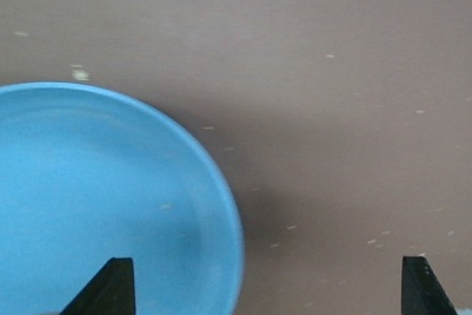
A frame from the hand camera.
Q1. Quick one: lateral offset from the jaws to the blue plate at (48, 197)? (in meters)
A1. left by 0.133

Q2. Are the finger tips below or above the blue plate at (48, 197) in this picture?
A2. below

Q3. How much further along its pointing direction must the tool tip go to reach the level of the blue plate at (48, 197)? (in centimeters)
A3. 9.4

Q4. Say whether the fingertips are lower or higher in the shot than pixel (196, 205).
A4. lower

